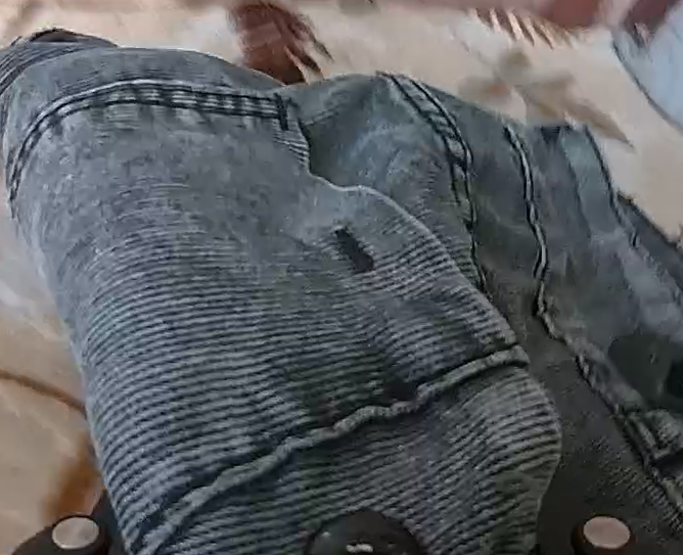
Measure how much further back pixel <326, 163> is relative to pixel <133, 301>.
Answer: 5.1 centimetres
5.4 centimetres — is pixel <303, 260> closer than that to the camera? True or false?
Answer: false
farther from camera: pixel <122, 392> or pixel <548, 31>?
Answer: pixel <548, 31>
Which sits in front relative to the camera, pixel <362, 147> or pixel <255, 293>?
Answer: pixel <255, 293>
Measure how far pixel <548, 31> and pixel <326, 163> are from each other.
Answer: 48.3 centimetres
how far apart pixel <303, 260> and pixel <122, 392>
Answer: 3.8 centimetres
